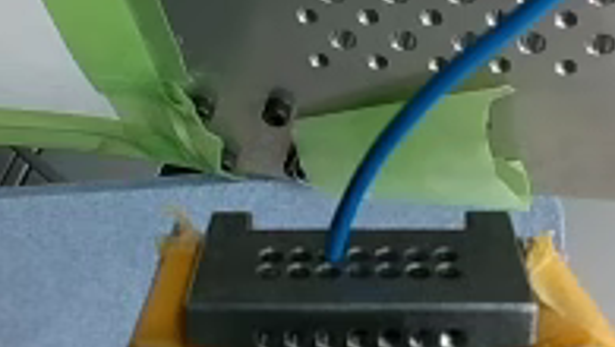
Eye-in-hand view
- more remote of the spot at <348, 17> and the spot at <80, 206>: spot at <80, 206>
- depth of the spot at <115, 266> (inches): 16.7
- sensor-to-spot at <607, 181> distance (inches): 13.1
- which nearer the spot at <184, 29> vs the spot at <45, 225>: spot at <184, 29>
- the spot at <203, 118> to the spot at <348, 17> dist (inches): 3.2
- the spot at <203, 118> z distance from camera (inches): 14.0
